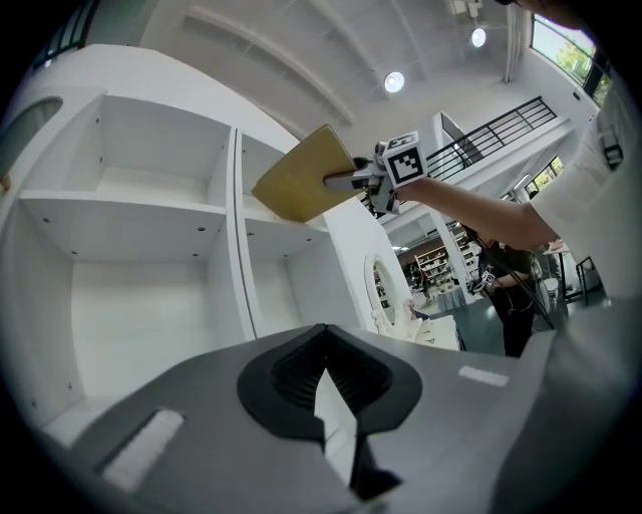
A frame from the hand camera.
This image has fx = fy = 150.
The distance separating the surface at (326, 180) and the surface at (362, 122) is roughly 5096 mm.
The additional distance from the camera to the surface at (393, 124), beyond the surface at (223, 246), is 3271 mm.
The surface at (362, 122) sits 3535 mm from the camera.
